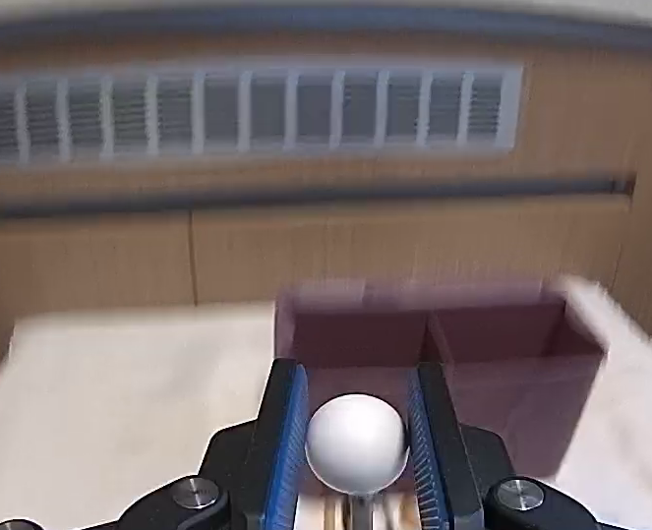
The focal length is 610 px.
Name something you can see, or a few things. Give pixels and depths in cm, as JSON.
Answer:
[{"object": "round white ball-ended fork", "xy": [357, 433], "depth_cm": 12.1}]

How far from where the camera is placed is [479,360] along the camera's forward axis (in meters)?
0.392

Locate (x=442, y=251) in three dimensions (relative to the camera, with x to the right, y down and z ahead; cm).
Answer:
(10.8, -1.2, 55.8)

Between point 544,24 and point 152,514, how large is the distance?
0.512m

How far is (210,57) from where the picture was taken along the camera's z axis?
44.5 cm

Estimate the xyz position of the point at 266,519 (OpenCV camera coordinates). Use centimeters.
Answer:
(-0.8, 3.4, 7.6)

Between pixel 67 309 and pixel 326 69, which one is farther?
pixel 67 309

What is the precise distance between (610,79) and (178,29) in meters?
0.389

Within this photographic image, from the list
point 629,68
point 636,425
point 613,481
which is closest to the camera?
point 613,481

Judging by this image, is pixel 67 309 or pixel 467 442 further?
pixel 67 309

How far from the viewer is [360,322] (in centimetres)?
37.3

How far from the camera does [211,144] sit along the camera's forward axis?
47.6 centimetres

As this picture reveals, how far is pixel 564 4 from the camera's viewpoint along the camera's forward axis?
1.448 feet

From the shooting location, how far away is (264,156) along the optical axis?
489mm

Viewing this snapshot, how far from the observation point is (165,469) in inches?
14.60

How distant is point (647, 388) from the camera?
421 millimetres

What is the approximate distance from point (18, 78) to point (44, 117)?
4.0cm

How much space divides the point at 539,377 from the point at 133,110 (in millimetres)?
356
